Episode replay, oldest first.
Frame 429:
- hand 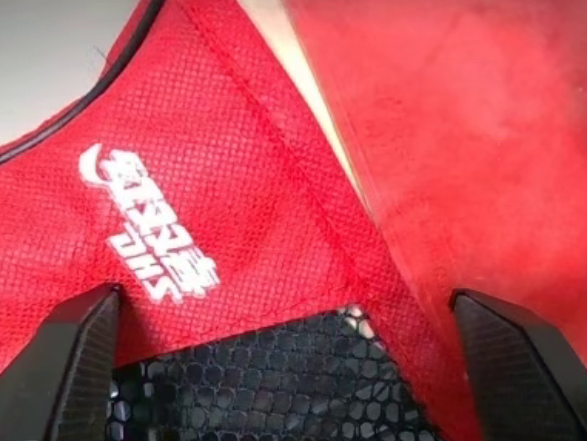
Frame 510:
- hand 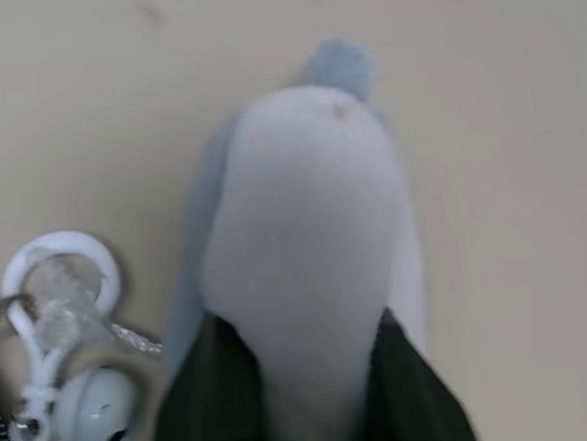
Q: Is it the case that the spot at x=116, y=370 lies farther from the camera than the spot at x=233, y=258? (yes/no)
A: yes
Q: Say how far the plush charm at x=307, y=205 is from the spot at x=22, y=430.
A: 4.0 in
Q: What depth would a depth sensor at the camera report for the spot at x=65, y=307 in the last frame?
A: 6.3 in
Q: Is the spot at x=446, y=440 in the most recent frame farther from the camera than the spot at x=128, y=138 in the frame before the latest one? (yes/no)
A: no
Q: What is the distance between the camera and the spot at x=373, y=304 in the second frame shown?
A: 4.6 in
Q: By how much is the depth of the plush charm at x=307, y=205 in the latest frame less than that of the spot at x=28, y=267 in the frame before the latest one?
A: 1.0 in
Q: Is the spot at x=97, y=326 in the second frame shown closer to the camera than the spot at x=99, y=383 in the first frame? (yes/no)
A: no
